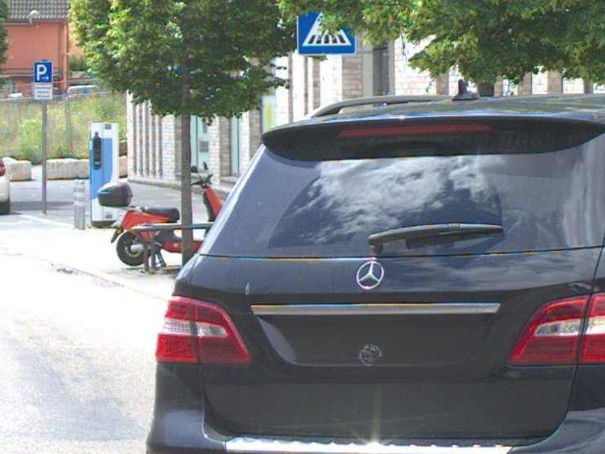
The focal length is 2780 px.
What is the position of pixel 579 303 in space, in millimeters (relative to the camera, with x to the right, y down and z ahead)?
(792, 218, 7965)

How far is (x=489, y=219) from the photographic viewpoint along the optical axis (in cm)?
883

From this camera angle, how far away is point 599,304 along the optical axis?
314 inches

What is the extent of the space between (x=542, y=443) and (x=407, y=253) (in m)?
0.68

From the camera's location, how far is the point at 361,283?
7.90m

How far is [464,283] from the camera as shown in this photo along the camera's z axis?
8.07 metres

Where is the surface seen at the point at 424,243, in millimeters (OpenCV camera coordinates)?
(353, 47, 8082)

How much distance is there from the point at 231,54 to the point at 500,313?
2647 cm

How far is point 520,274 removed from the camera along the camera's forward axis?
7999 mm

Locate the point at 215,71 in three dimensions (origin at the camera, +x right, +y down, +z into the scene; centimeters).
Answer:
(-107, -191, 3448)

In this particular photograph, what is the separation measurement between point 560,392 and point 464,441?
344mm

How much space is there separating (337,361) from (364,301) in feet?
0.69

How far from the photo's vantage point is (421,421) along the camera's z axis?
8113mm

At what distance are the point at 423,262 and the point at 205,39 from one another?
2563 centimetres

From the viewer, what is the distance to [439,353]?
26.8 feet

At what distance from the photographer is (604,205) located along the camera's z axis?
8039mm

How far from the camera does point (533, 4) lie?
17955mm

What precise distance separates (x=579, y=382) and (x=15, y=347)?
14721 mm
